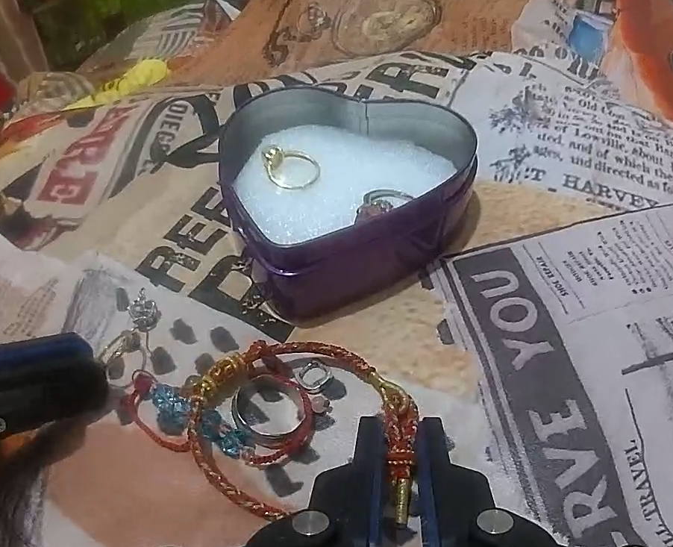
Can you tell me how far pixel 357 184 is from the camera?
167mm

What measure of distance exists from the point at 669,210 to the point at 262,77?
44.1cm

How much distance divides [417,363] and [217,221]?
104mm

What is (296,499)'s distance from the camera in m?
0.11

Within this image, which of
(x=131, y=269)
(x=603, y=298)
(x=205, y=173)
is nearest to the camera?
(x=603, y=298)

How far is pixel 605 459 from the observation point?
103 mm

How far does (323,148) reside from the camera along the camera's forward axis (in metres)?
0.18

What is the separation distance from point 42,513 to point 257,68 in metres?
0.51

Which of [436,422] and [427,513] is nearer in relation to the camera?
[427,513]

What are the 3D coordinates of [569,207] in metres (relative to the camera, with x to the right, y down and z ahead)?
(0.097, -0.030, 0.176)

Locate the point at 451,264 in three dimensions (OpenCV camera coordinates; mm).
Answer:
(42, -4, 165)

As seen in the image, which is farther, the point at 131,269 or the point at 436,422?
the point at 131,269

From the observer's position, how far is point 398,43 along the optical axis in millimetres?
456

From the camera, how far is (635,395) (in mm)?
113

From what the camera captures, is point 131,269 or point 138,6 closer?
point 131,269

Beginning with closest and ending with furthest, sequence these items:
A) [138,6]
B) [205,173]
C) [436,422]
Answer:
[436,422] → [205,173] → [138,6]

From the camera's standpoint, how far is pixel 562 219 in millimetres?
173

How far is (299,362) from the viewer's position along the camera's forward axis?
0.14 metres

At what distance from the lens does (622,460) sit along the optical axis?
101mm

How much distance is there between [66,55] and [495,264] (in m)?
1.83

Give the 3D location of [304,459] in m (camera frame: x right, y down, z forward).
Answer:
(-0.009, 0.049, 0.116)

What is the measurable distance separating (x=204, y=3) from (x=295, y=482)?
3.601 feet

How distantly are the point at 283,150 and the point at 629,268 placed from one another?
14.4 centimetres
